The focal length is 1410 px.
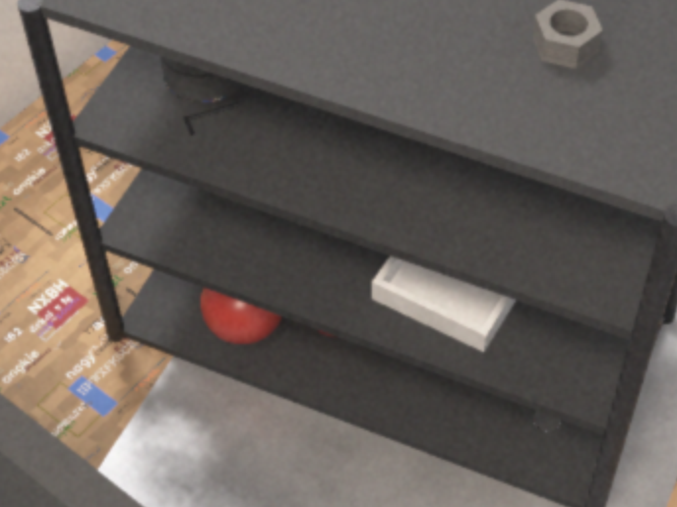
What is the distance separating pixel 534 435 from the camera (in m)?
1.202

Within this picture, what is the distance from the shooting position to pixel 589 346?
3.596ft

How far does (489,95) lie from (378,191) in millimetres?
153

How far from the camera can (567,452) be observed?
1.192m

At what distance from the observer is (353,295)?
44.43 inches

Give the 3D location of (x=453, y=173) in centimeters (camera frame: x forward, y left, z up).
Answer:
(102.9, -8.4, 5.8)

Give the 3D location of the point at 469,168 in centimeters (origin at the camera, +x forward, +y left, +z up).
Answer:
(103.2, -9.6, 6.3)

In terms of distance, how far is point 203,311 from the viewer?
123.2 cm

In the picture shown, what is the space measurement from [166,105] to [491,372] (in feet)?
1.054

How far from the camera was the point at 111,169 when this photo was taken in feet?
4.584

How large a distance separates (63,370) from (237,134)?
0.329 m

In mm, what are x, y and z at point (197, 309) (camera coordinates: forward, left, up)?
(1284, 127, -51)

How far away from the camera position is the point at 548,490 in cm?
117.2

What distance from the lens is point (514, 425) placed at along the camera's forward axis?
1.208 meters

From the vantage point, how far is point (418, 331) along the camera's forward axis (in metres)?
1.108

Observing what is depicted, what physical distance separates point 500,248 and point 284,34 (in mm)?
214
